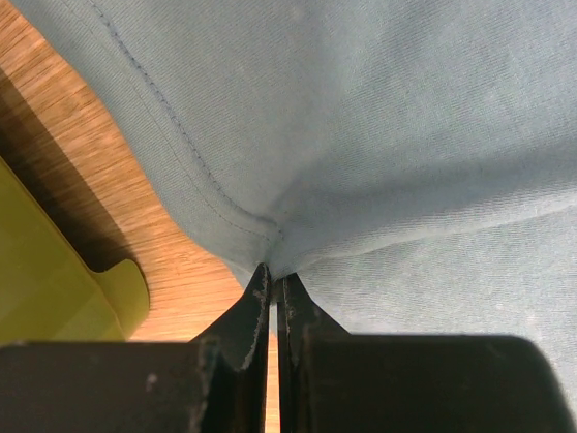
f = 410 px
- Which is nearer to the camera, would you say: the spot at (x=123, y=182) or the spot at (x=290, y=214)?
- Going with the spot at (x=290, y=214).
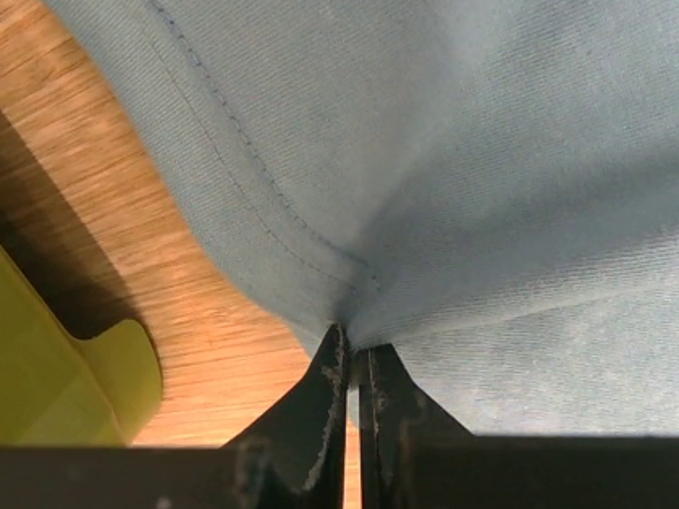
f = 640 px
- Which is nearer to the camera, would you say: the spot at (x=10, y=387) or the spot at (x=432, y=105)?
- Going with the spot at (x=432, y=105).
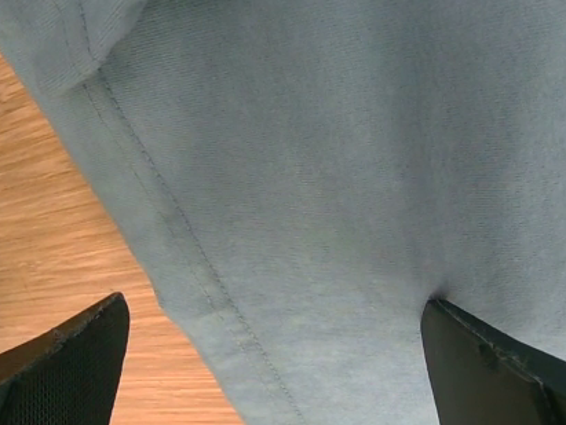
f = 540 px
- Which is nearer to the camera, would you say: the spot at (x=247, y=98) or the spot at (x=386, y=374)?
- Going with the spot at (x=247, y=98).
